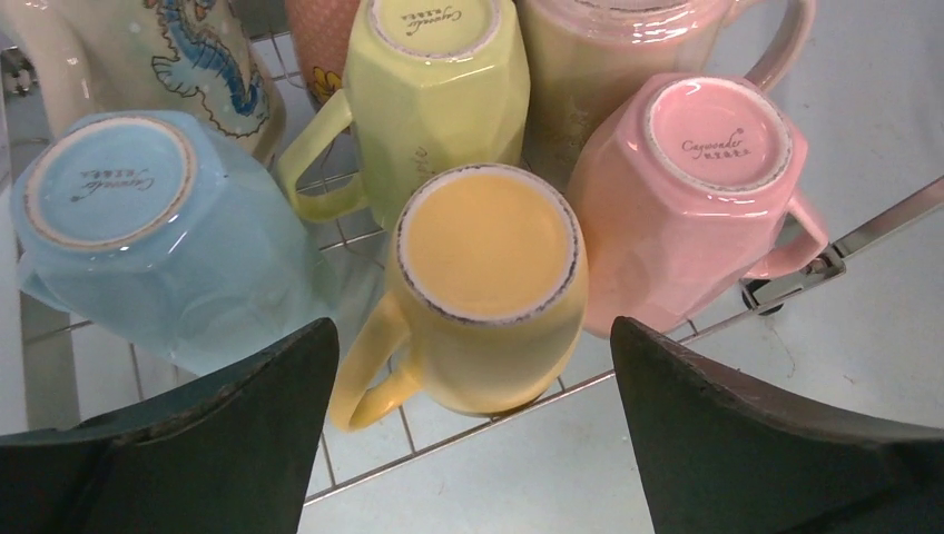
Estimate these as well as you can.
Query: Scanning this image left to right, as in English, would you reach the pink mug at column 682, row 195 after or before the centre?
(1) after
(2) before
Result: 1
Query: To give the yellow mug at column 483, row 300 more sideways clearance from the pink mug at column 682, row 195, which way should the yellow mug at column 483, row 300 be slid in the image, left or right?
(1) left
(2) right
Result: 1
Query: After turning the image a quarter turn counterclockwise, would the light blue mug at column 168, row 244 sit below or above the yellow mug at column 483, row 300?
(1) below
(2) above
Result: 1
